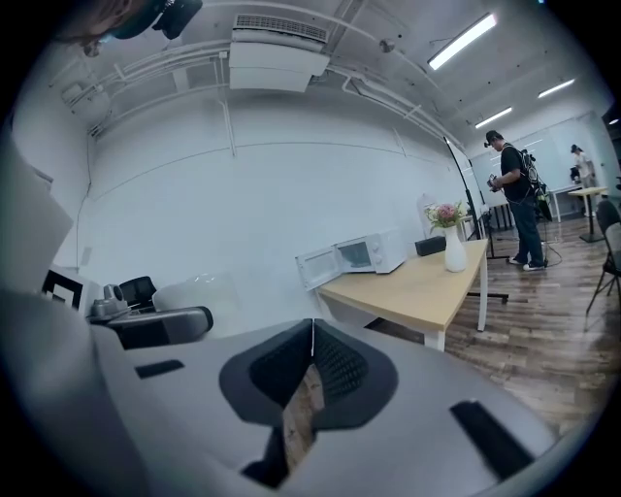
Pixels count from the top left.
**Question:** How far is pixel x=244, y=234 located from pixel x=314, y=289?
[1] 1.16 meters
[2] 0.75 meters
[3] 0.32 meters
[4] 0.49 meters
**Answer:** [2] 0.75 meters

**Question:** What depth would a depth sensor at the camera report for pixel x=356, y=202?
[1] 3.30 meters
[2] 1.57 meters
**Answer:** [2] 1.57 meters

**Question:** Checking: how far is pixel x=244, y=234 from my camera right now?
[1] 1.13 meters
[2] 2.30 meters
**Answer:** [1] 1.13 meters

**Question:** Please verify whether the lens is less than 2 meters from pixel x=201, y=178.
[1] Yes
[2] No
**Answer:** [1] Yes

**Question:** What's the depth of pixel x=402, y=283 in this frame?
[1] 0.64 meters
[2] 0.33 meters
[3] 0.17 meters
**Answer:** [1] 0.64 meters

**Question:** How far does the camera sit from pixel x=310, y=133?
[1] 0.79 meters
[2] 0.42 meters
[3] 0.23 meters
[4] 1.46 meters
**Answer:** [4] 1.46 meters

